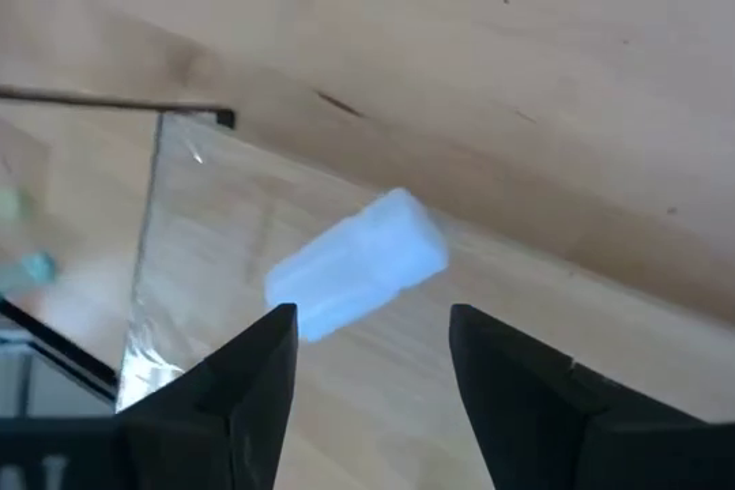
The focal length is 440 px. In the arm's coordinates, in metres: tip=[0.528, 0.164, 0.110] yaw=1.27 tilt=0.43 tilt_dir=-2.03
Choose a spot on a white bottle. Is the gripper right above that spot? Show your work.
White bottle: at (381, 251)
Going straight down, the gripper lands at: (425, 265)
Gap right in the image ~ -0.014 m
Gap up in the image ~ 0.005 m
Image right, in the arm's axes = (cos(yaw), sin(yaw)) = (cos(1.27), sin(1.27)) = (0.296, 0.955)
Image up, in the arm's axes = (-sin(yaw), cos(yaw)) = (-0.955, 0.296)
Move = gap right * image right + gap up * image up = -0.014 * (0.296, 0.955) + 0.005 * (-0.955, 0.296) = (-0.009, -0.012) m
Goal = tip + move = (0.528, 0.164) + (-0.009, -0.012) = (0.519, 0.152) m
Distance to move = sqrt((-0.009)**2 + (-0.012)**2) = 0.015 m
Lined up (within 0.02 m)? 0.015 < 0.02, so yes
